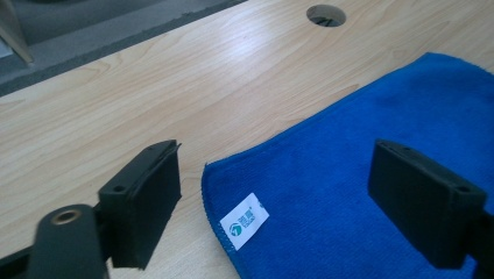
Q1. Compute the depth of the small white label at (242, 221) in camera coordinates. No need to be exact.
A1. About 16 cm.

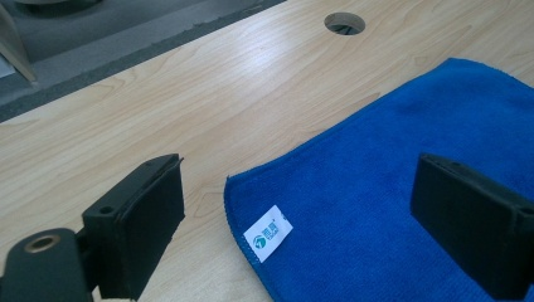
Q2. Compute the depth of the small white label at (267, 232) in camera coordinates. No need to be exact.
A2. About 18 cm.

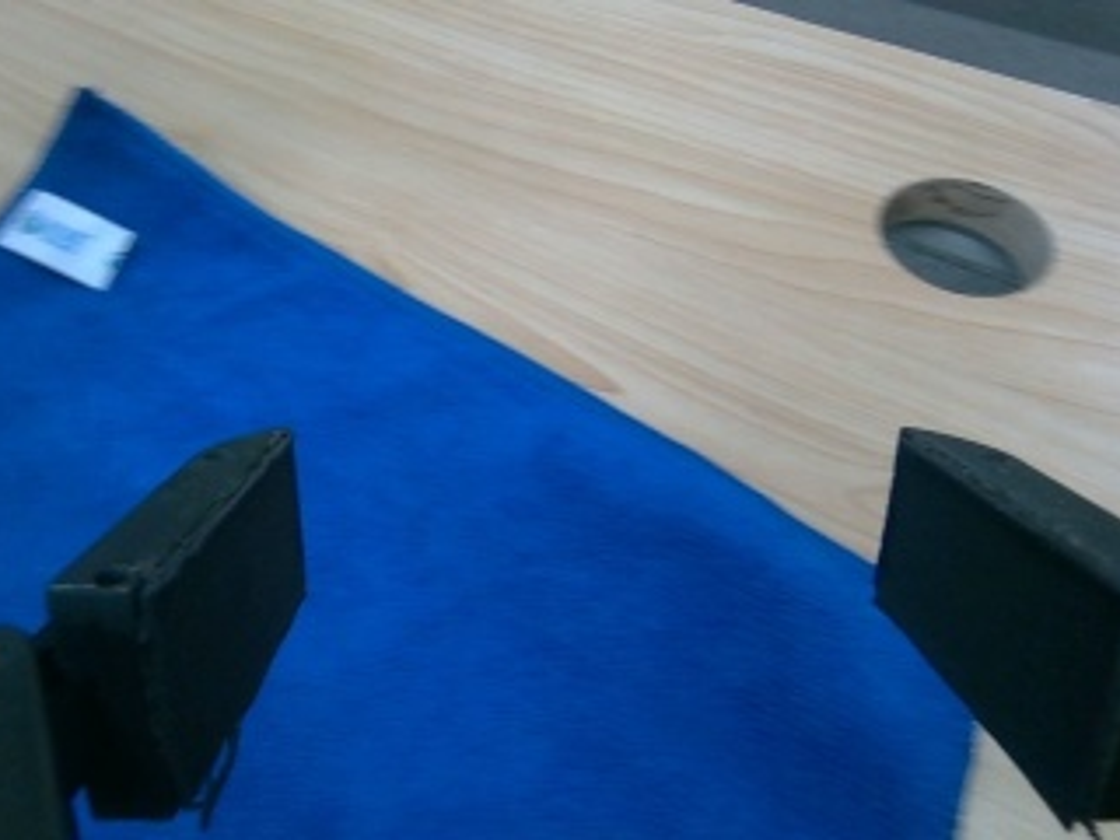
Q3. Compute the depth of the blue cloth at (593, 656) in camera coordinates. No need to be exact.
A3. About 17 cm.

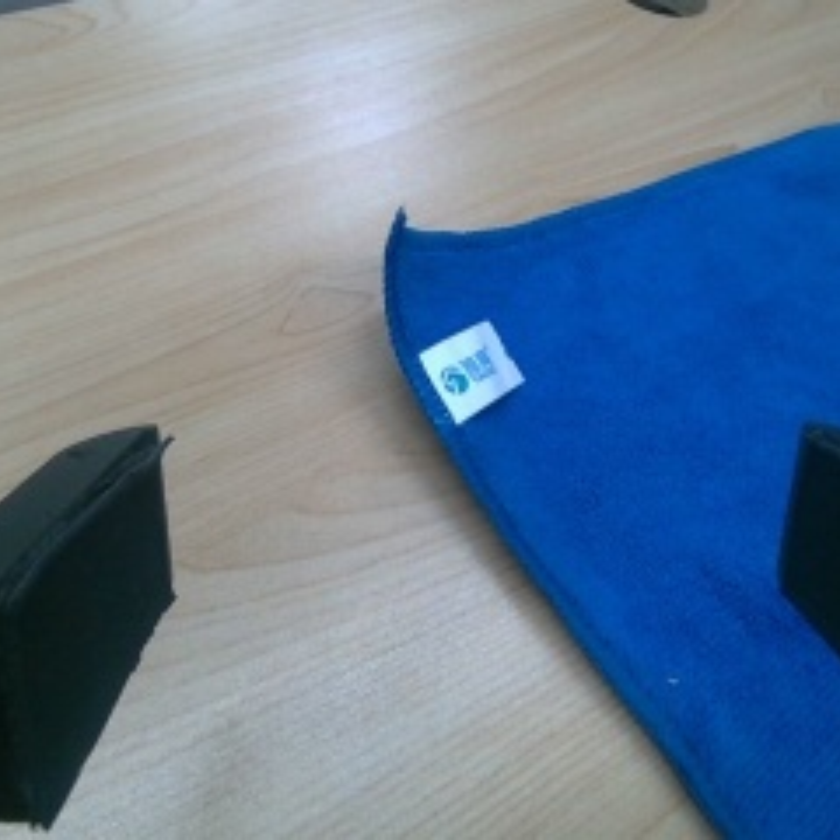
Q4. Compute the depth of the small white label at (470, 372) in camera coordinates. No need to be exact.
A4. About 20 cm.

